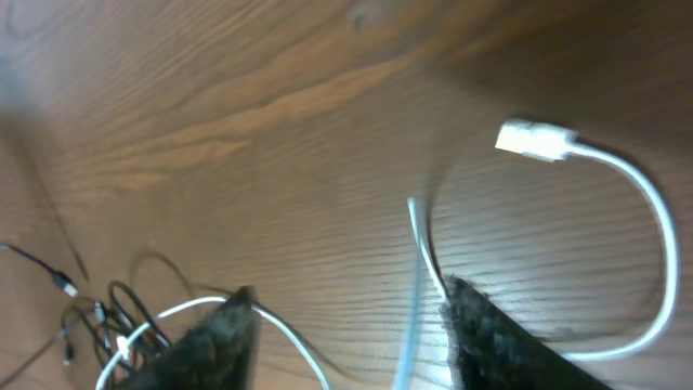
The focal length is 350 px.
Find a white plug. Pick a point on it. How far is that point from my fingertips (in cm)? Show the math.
Where the fingertips would meet: at (342, 322), depth ≈ 9.5 cm
White plug: at (543, 141), depth ≈ 15.9 cm
Forward = object depth - fingertip depth = 15.9 - 9.5 = 6.4 cm
Right of the fingertips ≈ 9.1 cm
Down from the fingertips ≈ -5.8 cm
Distance = √(forward² + right² + down²) = √(6.4² + 9.1² + (-5.8)²) = 12.5 cm
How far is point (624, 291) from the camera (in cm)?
15.1
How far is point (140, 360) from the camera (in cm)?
37.9
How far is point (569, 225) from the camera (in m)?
0.158
